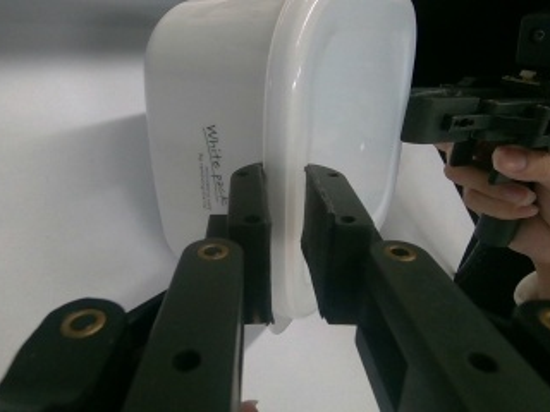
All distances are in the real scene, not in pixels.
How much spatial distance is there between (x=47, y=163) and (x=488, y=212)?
245mm

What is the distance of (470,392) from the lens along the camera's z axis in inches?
1.82

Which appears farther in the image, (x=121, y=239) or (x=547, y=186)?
(x=547, y=186)

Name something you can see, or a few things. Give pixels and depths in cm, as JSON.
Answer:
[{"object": "white lidded container", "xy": [274, 129], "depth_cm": 10.8}]

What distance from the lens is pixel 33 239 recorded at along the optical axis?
4.87 inches

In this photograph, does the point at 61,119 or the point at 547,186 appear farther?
the point at 547,186

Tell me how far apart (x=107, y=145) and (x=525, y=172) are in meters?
0.204

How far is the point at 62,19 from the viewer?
0.159m

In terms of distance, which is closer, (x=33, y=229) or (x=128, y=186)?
(x=33, y=229)

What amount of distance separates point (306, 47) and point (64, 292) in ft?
0.373

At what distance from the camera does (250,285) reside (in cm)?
8.2

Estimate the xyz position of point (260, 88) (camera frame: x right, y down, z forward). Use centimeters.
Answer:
(-0.5, -3.7, 11.6)

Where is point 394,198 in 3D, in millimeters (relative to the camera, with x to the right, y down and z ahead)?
(114, -8, 362)

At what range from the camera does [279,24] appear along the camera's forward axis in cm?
10.8

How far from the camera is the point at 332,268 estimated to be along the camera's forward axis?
84 mm

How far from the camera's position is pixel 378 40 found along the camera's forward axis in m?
0.163

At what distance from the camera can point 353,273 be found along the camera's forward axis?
8.4cm

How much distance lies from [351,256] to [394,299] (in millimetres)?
20
